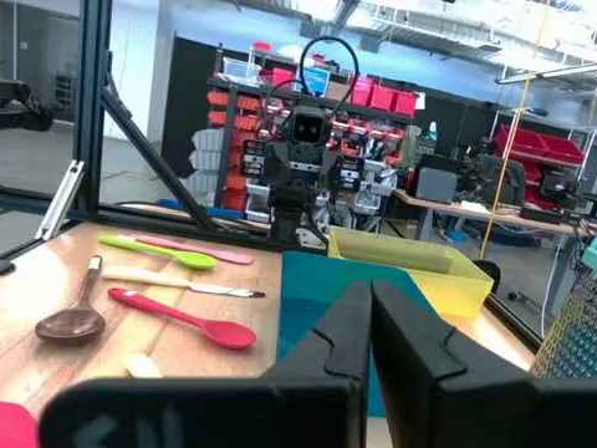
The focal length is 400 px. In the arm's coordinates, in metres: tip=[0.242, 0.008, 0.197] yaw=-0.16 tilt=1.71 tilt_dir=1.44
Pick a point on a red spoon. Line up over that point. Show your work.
Red spoon: pixel (230, 335)
Where the gripper would land: below the image
Offset right in the image ≈ -0.086 m
Offset up in the image ≈ 0.298 m
Image right, in the arm's axes = (cos(yaw), sin(yaw)) = (cos(-0.16), sin(-0.16)) = (0.987, -0.159)
Image up, in the arm's axes = (-sin(yaw), cos(yaw)) = (0.159, 0.987)
Move = offset right · image right + offset up · image up = -0.086 · (0.987, -0.159) + 0.298 · (0.159, 0.987) = (-0.037, 0.308) m
Goal = tip + move = (0.242, 0.008) + (-0.037, 0.308) = (0.205, 0.316) m
Distance to move = √((-0.037)² + 0.308²) = 0.310 m
Lined up already (within 0.02 m)? 0.310 ≥ 0.02, so no
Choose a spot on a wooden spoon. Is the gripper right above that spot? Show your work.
Wooden spoon: pixel (72, 325)
Where the gripper would land: below the image
Offset right in the image ≈ -0.229 m
Offset up in the image ≈ 0.252 m
Image right, in the arm's axes = (cos(yaw), sin(yaw)) = (cos(-0.16), sin(-0.16)) = (0.987, -0.159)
Image up, in the arm's axes = (-sin(yaw), cos(yaw)) = (0.159, 0.987)
Move = offset right · image right + offset up · image up = -0.229 · (0.987, -0.159) + 0.252 · (0.159, 0.987) = (-0.186, 0.285) m
Goal = tip + move = (0.242, 0.008) + (-0.186, 0.285) = (0.056, 0.293) m
Distance to move = √((-0.186)² + 0.285²) = 0.340 m
Lined up (within 0.02 m)? 0.340 ≥ 0.02, so no
